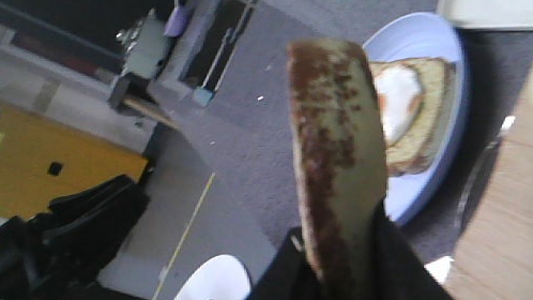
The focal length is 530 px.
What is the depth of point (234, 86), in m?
1.056
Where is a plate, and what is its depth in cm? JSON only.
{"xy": [416, 35], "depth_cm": 49.5}
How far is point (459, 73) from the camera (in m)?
0.392
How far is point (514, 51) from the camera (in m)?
0.400
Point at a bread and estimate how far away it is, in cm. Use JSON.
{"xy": [338, 140], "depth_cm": 10.1}
